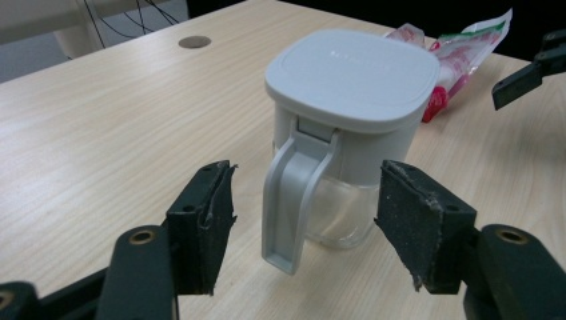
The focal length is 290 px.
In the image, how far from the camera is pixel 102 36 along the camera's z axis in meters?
1.464

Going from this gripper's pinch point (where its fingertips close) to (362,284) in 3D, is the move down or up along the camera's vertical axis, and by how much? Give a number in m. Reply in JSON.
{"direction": "down", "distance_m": 0.069}

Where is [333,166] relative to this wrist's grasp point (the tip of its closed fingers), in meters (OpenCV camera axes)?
(0.014, -0.005, 0.022)

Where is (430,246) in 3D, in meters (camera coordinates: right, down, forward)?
(0.038, 0.022, 0.075)

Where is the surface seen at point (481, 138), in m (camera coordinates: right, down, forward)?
(0.196, -0.022, 0.285)

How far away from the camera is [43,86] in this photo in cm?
33.9

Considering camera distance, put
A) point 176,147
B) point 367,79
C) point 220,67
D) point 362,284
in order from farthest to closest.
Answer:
point 220,67 → point 176,147 → point 362,284 → point 367,79

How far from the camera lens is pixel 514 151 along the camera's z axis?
0.271 metres

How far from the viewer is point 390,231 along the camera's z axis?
96 mm

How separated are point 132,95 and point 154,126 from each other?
72 mm

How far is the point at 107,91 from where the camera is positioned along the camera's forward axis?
33.4 centimetres

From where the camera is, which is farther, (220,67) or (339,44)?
(220,67)

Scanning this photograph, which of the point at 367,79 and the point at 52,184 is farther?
the point at 52,184

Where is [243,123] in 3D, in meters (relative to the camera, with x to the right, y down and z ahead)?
(-0.040, -0.037, 0.295)

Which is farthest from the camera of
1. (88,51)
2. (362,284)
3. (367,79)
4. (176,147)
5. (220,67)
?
(88,51)

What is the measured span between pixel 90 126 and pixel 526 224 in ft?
1.271

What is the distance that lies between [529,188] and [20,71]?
229.3cm

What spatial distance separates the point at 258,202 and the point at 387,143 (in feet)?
0.397

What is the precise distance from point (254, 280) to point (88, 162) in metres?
0.182

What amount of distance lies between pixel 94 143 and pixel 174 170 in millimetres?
89

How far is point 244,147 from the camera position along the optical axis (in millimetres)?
268

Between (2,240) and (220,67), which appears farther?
(220,67)

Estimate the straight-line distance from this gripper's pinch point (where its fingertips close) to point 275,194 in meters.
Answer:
0.021

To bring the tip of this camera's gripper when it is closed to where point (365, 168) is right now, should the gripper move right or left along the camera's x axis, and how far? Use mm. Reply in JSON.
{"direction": "right", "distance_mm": 29}

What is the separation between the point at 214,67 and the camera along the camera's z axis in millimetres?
382

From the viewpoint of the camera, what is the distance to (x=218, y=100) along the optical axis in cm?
32.4

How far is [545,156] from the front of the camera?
10.49 inches
